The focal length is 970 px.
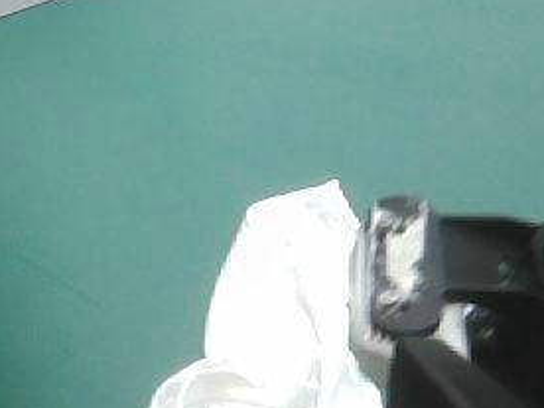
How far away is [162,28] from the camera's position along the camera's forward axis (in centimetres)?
75.5

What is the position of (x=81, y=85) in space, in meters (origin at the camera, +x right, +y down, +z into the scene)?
(-0.143, -0.089, 0.720)

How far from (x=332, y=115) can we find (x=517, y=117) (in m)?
0.122

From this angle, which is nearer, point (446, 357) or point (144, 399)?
point (446, 357)

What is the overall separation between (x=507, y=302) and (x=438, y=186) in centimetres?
27.0

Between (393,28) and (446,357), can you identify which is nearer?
(446,357)

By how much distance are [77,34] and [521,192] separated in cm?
35.1

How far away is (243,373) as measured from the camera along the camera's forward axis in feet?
1.747

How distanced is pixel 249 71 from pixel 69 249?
0.197m

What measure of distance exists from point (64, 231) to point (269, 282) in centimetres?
14.6

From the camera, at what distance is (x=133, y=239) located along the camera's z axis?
0.629m

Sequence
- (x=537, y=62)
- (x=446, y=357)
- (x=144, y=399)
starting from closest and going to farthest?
(x=446, y=357), (x=144, y=399), (x=537, y=62)

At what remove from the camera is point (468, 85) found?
0.706 metres

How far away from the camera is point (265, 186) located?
65.5cm

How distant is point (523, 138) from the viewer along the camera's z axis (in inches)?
26.57

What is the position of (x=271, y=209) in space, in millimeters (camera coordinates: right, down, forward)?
(-1, 4, 622)

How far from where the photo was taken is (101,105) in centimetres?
70.6

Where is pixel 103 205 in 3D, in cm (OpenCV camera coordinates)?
(-11.3, 0.2, 64.7)

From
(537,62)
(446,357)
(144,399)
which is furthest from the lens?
(537,62)

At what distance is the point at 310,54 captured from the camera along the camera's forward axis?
0.732 m

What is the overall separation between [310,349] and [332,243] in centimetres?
7.8

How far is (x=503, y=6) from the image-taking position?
2.478 feet
